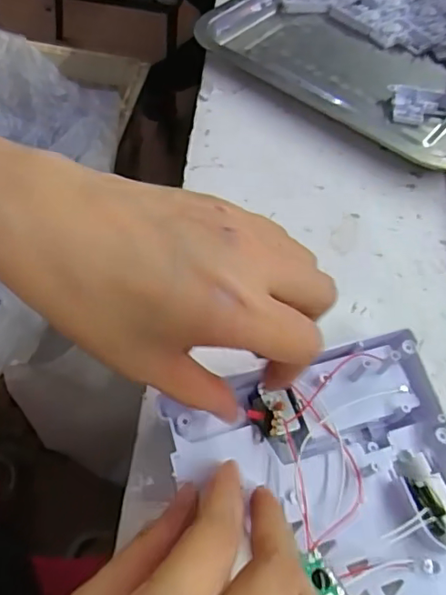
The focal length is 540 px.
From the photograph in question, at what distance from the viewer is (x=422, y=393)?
0.933ft

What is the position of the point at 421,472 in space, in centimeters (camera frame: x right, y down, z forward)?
(9.1, 7.8, 26.9)

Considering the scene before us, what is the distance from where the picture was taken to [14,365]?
55.1cm

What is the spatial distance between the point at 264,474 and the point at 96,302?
0.12 m

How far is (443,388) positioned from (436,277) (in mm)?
74

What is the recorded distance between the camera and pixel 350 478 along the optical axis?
26.5cm

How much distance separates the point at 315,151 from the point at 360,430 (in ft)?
0.66

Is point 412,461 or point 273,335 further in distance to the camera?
point 412,461

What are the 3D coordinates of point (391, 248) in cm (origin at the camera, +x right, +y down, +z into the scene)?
(10.9, -3.4, 35.6)

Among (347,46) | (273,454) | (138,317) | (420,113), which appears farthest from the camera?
(347,46)

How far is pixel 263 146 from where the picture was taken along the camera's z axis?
0.39 m

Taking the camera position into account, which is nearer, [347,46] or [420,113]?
[420,113]

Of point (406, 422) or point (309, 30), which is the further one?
point (309, 30)

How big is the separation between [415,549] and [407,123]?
0.30 m

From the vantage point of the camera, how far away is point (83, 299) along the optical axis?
0.19 m

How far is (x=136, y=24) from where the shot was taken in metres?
1.11

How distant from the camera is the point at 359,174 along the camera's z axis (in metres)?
0.39

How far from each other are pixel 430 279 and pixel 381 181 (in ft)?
0.28

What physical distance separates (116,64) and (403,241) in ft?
2.49

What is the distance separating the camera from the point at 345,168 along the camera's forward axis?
1.266 ft

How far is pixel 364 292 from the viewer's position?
33.5cm

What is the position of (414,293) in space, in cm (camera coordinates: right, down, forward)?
(11.6, -0.5, 33.8)

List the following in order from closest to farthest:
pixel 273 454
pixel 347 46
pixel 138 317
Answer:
1. pixel 138 317
2. pixel 273 454
3. pixel 347 46
